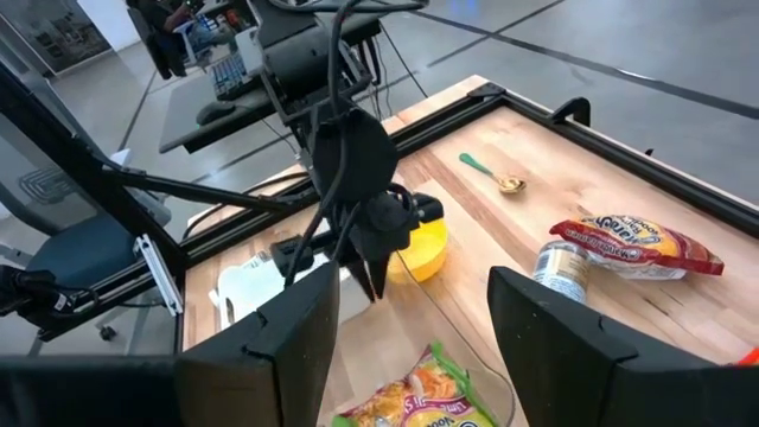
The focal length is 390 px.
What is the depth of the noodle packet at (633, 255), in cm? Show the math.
Actual size: about 6.9 cm
Edge pixels: (625, 278), (648, 220)
Apparent size = sqrt((648 - 625)^2 + (278 - 220)^2) = 62 px
Depth = focal length * actual size / apparent size = 390 * 6.9 / 62 = 43.4 cm
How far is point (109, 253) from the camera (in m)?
1.525
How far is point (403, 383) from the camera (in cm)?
39.7
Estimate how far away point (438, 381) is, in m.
0.387
